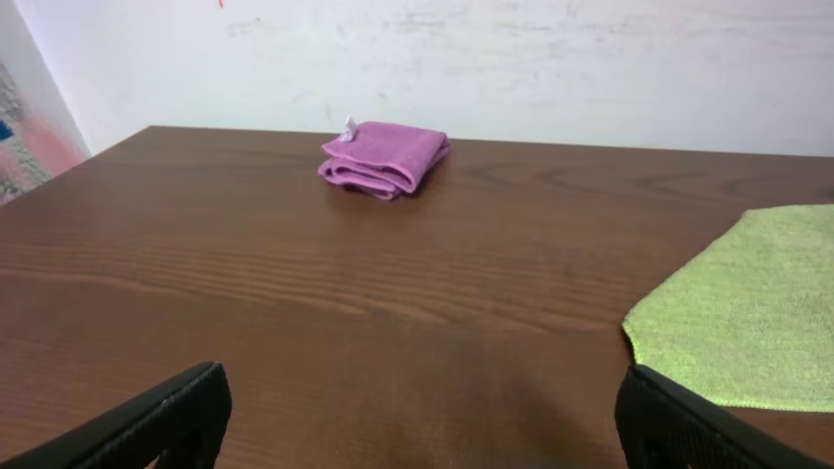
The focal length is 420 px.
In the camera image, with column numbers increasing rightward, does the white tag at (348,134) have a smaller or larger column number than the gripper?
smaller
To nudge the white tag at (348,134) with the gripper, which way should the gripper head, right or left, from the camera's view?
left
